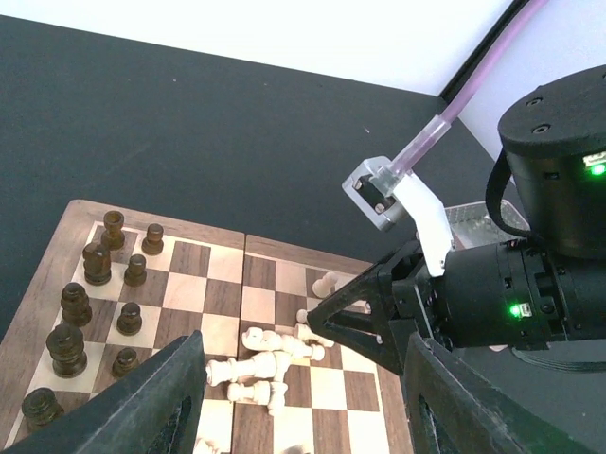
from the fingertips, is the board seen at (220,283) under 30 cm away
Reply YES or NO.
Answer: YES
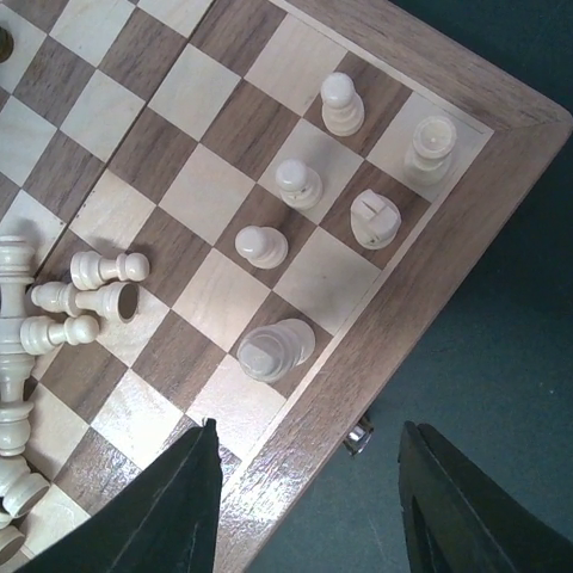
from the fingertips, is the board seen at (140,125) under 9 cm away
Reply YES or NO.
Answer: NO
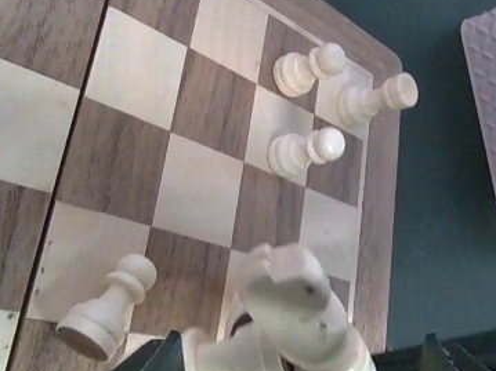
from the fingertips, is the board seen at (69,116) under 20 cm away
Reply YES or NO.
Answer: YES
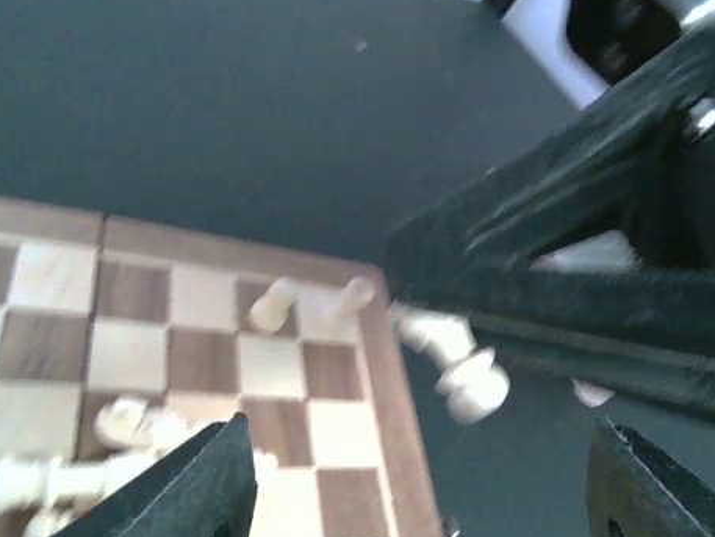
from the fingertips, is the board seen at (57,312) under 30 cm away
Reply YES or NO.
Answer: YES
